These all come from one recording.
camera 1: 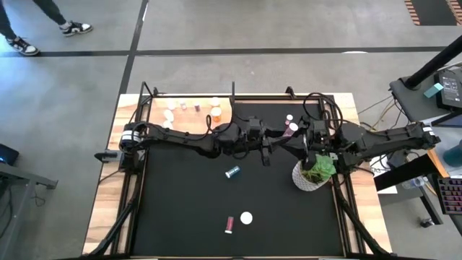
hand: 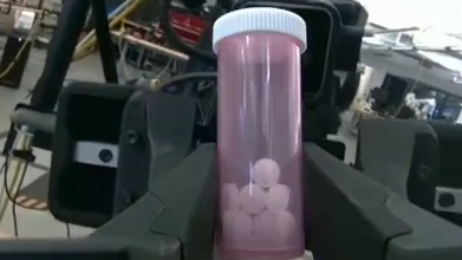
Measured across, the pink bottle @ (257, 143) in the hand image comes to 2 cm.
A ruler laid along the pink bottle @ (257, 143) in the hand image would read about 6 cm.
